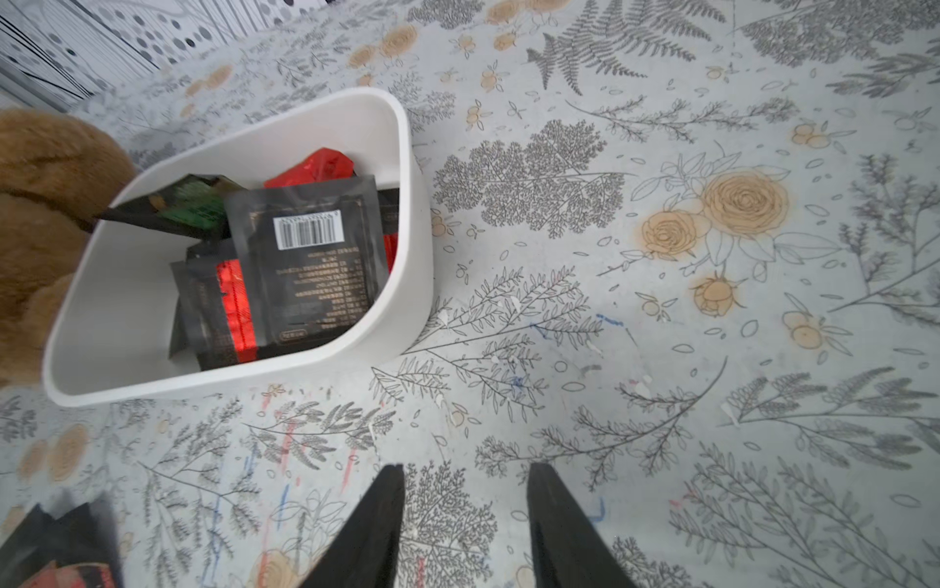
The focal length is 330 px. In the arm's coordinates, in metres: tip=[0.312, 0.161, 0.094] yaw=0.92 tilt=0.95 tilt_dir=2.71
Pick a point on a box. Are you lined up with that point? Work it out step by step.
Box: pixel (414, 214)
Going straight down, the gripper lands at: (514, 475)
Gap right in the picture ≈ -0.032 m
Gap up in the picture ≈ 0.109 m
Picture right, in the arm's axes = (cos(yaw), sin(yaw)) = (cos(0.92), sin(0.92)) = (0.606, 0.796)
Picture up, in the arm's axes = (-sin(yaw), cos(yaw)) = (-0.796, 0.606)
Move = gap right × picture right + gap up × picture up = -0.032 × (0.606, 0.796) + 0.109 × (-0.796, 0.606) = (-0.106, 0.041) m
Target = tip + move = (0.312, 0.161) + (-0.106, 0.041) = (0.206, 0.202) m
Length of the move = √((-0.106)² + 0.041²) = 0.114 m
Lined up (within 0.02 m)? 0.114 ≥ 0.02, so no
